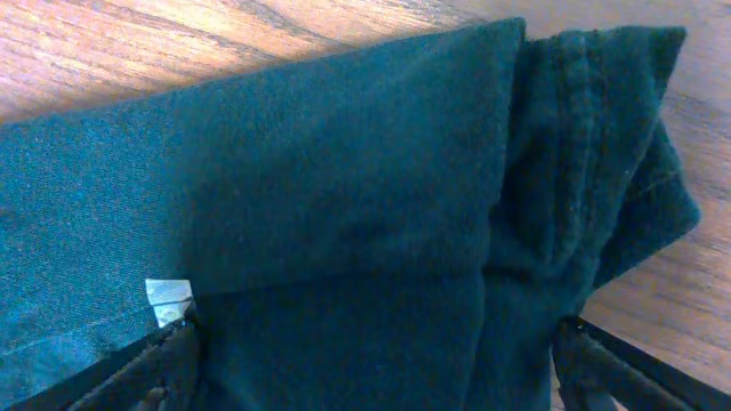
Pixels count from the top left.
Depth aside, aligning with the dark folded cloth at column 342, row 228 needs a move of 0.01 metres left and 0.02 metres up.
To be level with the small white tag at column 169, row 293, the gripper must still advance 0.02 metres.
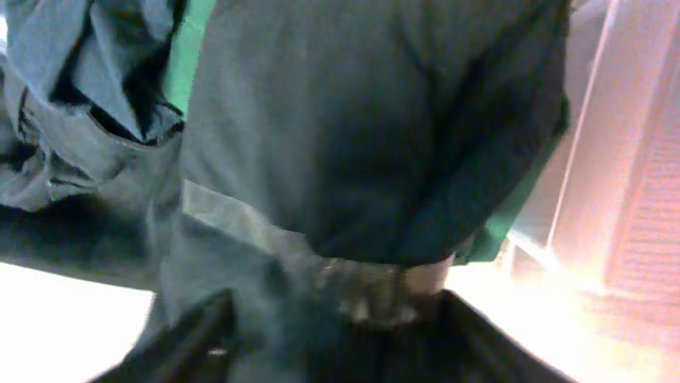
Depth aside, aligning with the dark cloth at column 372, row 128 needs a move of 0.01 metres right and 0.05 metres up.
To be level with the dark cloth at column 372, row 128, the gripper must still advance 0.01 metres.
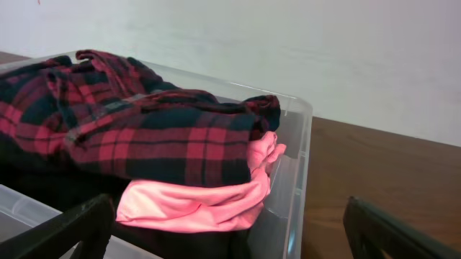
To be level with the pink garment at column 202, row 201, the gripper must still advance 0.07 metres.
